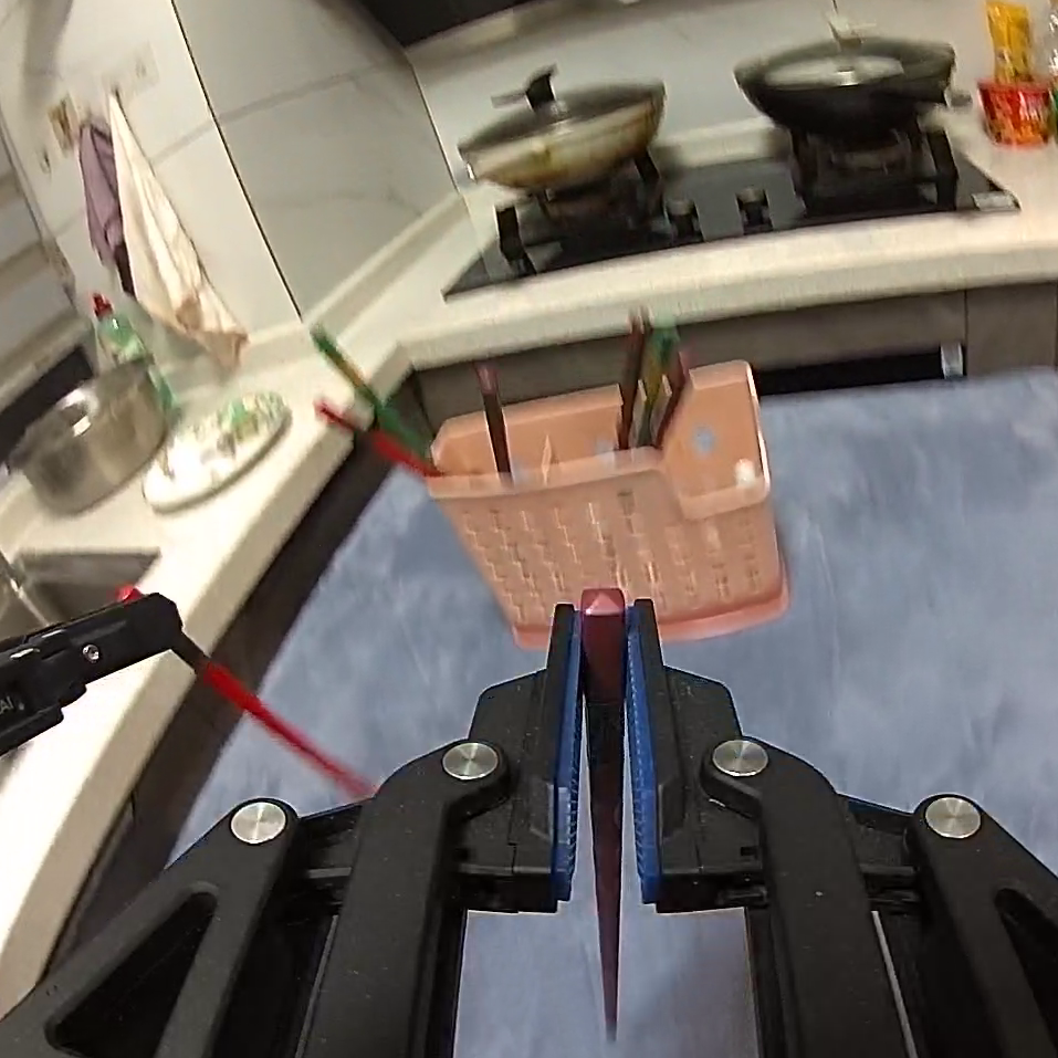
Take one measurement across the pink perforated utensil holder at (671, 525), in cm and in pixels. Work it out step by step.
Real size ≈ 17.8 cm
Edges: (467, 548), (770, 488)
Size in the image = √((770 - 467)² + (548 - 488)²) = 309 px
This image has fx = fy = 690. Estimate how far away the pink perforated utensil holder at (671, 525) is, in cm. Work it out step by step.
Depth = focal length · real size / size in the image = 690 · 17.8 / 309 = 39.7 cm
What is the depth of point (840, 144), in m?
0.854
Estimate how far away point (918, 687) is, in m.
0.340
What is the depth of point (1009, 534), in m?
0.399
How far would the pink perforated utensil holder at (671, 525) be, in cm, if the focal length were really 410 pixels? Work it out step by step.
Depth = focal length · real size / size in the image = 410 · 17.8 / 309 = 23.6 cm
